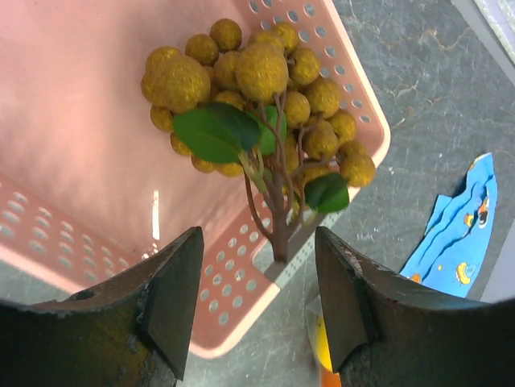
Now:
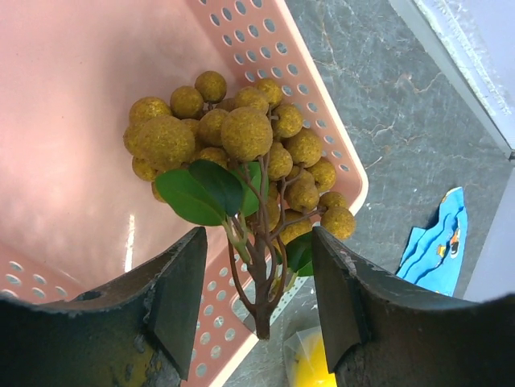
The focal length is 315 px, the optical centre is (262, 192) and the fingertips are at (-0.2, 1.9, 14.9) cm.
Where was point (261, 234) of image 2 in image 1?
[278, 168]
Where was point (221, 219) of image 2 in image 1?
[237, 153]
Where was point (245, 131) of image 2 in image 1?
[259, 66]
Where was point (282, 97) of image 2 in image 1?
[298, 42]
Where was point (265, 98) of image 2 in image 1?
[281, 41]
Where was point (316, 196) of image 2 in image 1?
[335, 143]
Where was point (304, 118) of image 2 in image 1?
[322, 65]
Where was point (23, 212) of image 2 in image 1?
[49, 164]
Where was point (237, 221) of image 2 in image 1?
[256, 155]
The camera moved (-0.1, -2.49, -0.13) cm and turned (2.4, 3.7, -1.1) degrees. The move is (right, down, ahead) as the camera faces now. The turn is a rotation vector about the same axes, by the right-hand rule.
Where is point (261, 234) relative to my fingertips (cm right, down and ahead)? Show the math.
Match in image 1: (278, 168)
Lens distortion: small
Without the rotation = (278, 168) rotated by (-2.4, -3.7, 1.1) degrees = (258, 181)
Shift in y = 181 - 234 = -53 px
Pixels from centre = 181 - 192 = -11 px
Depth = (focal length * move down - pixels from centre * move ahead) / shift = (315 * (-2.49) - (-11) * (-0.13)) / (-53) = (-784.35 - 1.43) / (-53) = -785.78 / (-53) = 14.8 cm
Right of the camera = (x - centre x) * depth / focal length = (261 - 262) * 14.8 / 315 = 0.0 cm
Down from the camera = (y - centre y) * depth / focal length = (234 - 192) * 14.8 / 315 = 2.0 cm
Offset = (right, down, depth) - fingertips = (0.0, 2.0, 14.8) - (-0.2, 1.9, 14.9) = (0.2, 0.1, -0.1) cm
Is that point where the fingertips would close? yes
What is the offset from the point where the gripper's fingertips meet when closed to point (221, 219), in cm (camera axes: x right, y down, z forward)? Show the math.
Match in image 1: (237, 153)
Lens distortion: small
Without the rotation = (237, 153) rotated by (-2.4, -3.7, 1.1) degrees = (217, 165)
Shift in y = 165 - 219 = -54 px
Pixels from centre = 165 - 192 = -27 px
Depth = (focal length * move down - pixels from centre * move ahead) / shift = (315 * (-2.49) - (-27) * (-0.13)) / (-54) = (-784.35 - 3.51) / (-54) = -787.86 / (-54) = 14.6 cm
Right of the camera = (x - centre x) * depth / focal length = (221 - 262) * 14.6 / 315 = -1.9 cm
Down from the camera = (y - centre y) * depth / focal length = (219 - 192) * 14.6 / 315 = 1.3 cm
Offset = (right, down, depth) - fingertips = (-1.9, 1.3, 14.6) - (-0.2, 1.9, 14.9) = (-1.7, -0.6, -0.3) cm
Is that point where the fingertips would close? yes
